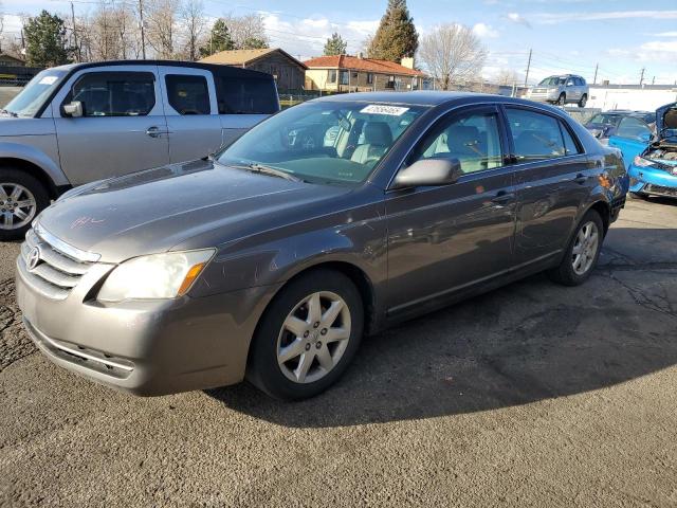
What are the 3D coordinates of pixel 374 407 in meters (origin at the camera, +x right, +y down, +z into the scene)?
(0.20, 0.85, 3.05)

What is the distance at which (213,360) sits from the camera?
8.62 ft

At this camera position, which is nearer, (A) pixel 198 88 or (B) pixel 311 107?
(B) pixel 311 107

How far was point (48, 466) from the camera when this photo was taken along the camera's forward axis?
2484 millimetres

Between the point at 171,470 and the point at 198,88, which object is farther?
the point at 198,88

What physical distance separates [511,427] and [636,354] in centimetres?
156

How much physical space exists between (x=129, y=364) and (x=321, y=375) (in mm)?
1063

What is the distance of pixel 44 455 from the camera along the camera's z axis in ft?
8.38

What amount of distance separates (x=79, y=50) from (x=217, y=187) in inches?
3051

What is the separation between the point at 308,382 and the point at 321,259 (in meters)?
0.70

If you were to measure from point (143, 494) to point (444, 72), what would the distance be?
233 ft

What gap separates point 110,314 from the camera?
8.04 feet

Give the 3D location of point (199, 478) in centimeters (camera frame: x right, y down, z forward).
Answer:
(-62, 100, 246)

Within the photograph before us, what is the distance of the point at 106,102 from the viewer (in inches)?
250

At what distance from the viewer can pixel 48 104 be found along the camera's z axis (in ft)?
19.6

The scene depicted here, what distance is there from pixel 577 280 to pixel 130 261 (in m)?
4.19

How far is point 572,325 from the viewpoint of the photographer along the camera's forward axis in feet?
14.3

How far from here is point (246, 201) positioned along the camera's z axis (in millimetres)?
3002

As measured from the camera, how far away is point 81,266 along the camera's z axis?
2596mm

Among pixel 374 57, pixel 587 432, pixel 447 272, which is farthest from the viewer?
pixel 374 57

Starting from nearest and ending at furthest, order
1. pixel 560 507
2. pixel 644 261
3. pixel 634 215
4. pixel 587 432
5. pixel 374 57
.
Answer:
pixel 560 507 → pixel 587 432 → pixel 644 261 → pixel 634 215 → pixel 374 57

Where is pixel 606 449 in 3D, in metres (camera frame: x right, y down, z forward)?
(1.37, 1.00, 2.82)
